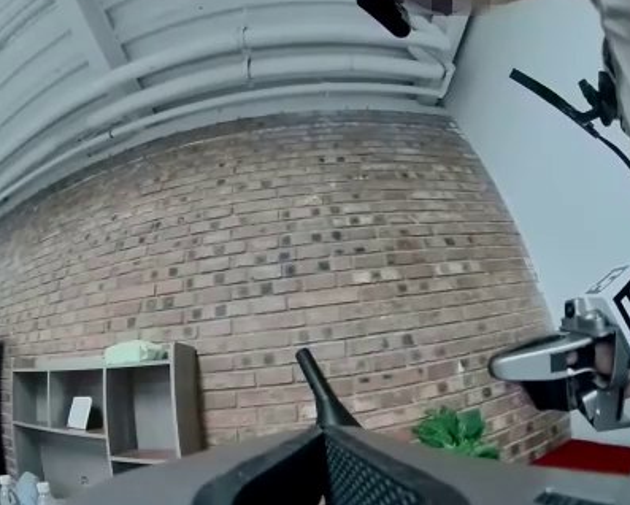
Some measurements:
Input: What is the distance between the camera and point <129, 464>?
Output: 458 millimetres.
Input: Now determine: point <322, 258> or point <199, 140>, which is farther from the camera?
Output: Point <199, 140>.
Input: What's the distance between point <159, 137> and point <215, 299>?
Output: 1183 millimetres.
